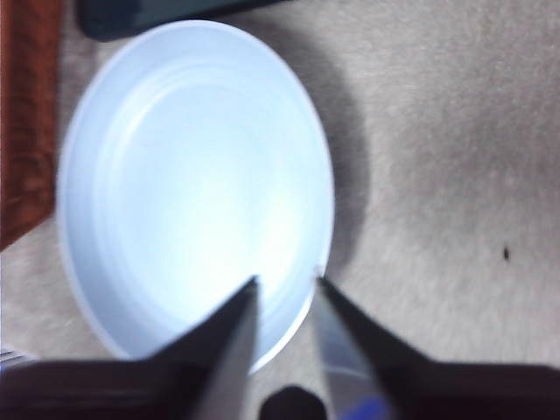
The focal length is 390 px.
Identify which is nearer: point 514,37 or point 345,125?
point 514,37

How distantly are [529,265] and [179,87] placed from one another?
209mm

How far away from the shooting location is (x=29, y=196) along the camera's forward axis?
0.28 m

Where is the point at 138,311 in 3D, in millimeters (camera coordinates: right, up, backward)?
(-96, -67, -257)

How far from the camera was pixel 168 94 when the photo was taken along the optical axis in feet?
0.81

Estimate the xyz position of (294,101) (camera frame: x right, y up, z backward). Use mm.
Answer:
(4, 56, -205)

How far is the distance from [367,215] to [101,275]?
0.594 ft

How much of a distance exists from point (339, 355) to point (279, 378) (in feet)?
0.45

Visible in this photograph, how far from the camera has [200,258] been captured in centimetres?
24.1

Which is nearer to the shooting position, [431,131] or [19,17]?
[431,131]

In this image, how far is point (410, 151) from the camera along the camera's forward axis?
0.610ft

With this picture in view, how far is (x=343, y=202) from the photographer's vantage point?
0.662ft

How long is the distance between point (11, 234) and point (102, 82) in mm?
117

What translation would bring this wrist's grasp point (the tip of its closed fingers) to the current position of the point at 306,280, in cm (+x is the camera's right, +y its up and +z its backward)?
(0.9, -0.8, -8.1)

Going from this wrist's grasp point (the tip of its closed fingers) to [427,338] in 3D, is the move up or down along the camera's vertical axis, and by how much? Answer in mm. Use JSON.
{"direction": "down", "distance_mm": 30}

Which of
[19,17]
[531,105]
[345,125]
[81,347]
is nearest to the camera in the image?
[531,105]

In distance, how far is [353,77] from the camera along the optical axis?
19.9 cm

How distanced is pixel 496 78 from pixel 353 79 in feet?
0.21

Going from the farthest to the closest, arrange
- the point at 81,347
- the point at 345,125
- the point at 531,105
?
1. the point at 81,347
2. the point at 345,125
3. the point at 531,105

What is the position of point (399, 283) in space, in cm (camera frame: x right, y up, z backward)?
(5.4, -3.6, -18.9)

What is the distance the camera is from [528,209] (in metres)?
0.16

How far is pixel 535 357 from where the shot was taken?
164 millimetres

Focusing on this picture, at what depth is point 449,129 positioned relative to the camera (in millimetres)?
178

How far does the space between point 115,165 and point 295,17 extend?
0.15 metres

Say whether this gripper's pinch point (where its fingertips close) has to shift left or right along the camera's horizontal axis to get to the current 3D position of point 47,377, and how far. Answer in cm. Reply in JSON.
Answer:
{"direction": "left", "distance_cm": 3.4}

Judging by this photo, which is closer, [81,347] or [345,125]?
[345,125]

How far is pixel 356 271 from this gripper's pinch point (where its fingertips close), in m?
0.08
